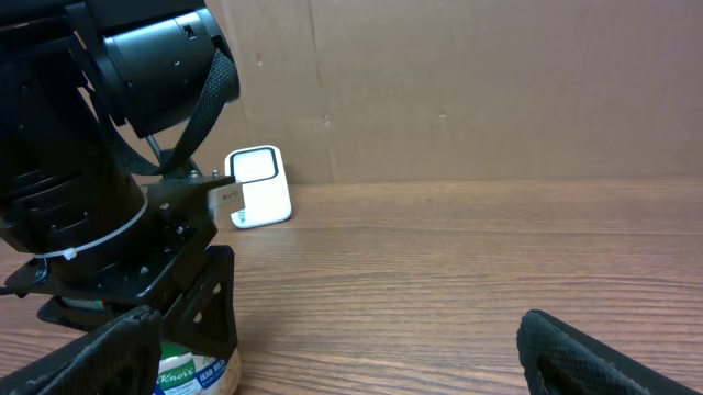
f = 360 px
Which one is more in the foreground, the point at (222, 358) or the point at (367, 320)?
The point at (222, 358)
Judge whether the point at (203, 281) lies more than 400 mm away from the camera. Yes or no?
No
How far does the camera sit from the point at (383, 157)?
Approximately 625 mm
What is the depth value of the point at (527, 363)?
Approximately 90 mm
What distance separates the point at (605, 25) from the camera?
Approximately 478 mm
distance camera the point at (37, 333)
Approximately 375 mm
